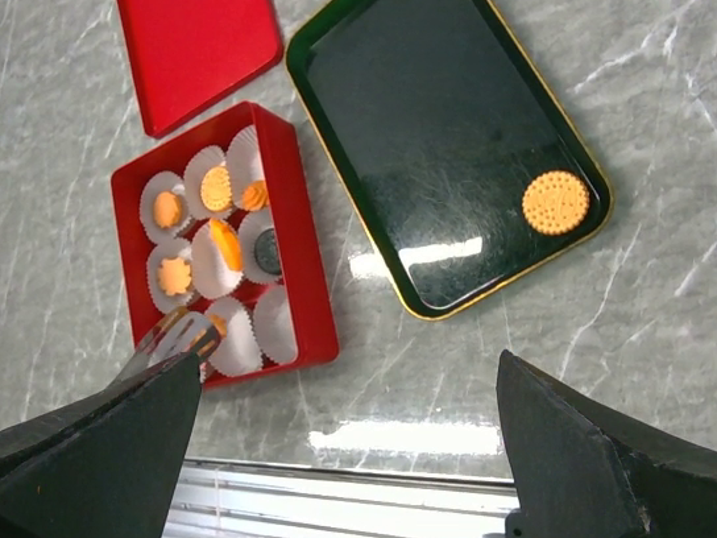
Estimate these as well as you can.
Q1. If the irregular orange cookie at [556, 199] were pushed farther away from the gripper in the camera view, which side of the gripper would it end up on, right or left?
A1. right

Q2. Would you be wrong to say the irregular orange cookie is in neither the centre nor the right of the picture?
A2. yes

